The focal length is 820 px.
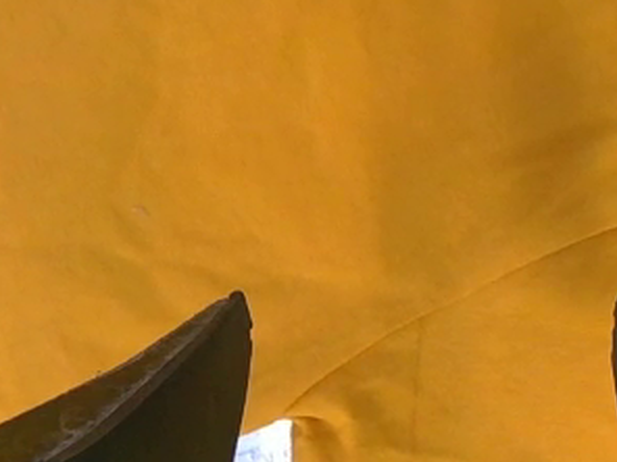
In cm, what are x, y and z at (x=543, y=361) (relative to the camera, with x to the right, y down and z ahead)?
(6.2, 3.5, 21.0)

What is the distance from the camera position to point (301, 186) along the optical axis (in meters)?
0.215

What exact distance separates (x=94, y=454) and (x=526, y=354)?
0.146 meters

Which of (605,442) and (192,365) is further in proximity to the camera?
(605,442)

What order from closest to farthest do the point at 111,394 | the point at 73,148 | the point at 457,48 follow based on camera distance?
the point at 111,394 → the point at 457,48 → the point at 73,148

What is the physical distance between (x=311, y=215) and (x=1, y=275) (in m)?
0.087

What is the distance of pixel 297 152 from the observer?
21.3 cm

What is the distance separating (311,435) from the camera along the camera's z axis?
21.7 centimetres

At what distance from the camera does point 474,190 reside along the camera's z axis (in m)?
0.205

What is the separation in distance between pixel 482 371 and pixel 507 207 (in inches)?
1.76

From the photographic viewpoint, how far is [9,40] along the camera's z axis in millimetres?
222

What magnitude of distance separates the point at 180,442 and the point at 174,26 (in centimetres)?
12.9

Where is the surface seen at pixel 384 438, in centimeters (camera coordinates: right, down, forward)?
(2.0, 5.5, 21.6)

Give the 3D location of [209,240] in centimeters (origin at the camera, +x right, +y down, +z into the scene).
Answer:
(-2.5, 0.2, 22.3)

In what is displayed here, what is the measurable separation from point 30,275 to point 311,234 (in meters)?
0.078

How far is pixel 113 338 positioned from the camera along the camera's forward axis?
0.765ft

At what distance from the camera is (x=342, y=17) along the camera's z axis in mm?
204

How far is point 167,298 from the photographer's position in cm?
22.8

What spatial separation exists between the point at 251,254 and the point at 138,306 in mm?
35

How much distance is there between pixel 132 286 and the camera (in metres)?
0.229

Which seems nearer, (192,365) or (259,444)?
(192,365)

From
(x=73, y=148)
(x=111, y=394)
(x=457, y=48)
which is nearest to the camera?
(x=111, y=394)

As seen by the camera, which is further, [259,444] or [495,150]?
[259,444]
